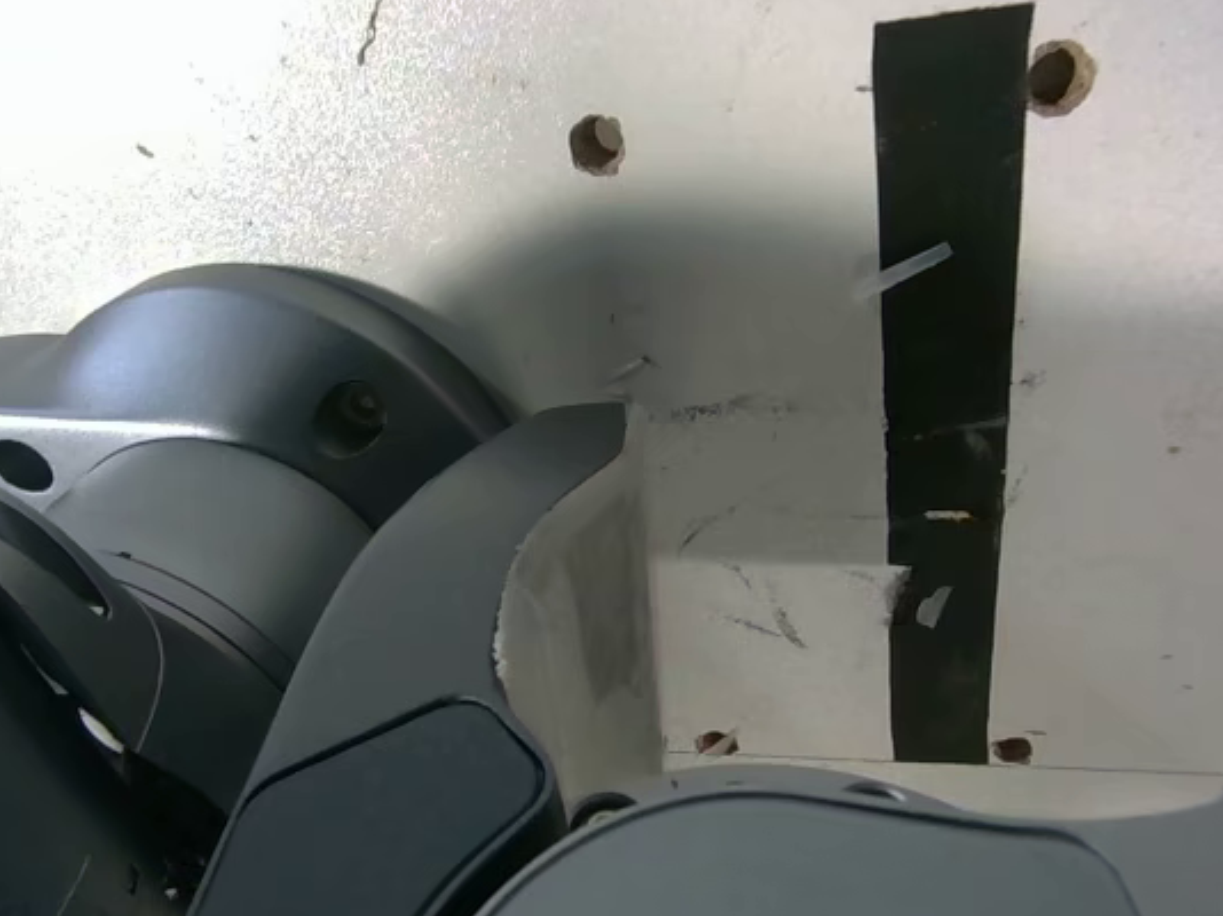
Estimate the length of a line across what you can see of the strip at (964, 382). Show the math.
Physical span ≈ 2.0 cm
Endpoints: (885, 379), (1008, 385)
Span in the image = √((1008 − 885)² + (385 − 379)²) = 123 px
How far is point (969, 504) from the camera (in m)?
0.163
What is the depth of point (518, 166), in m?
0.142
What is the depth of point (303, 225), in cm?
15.5
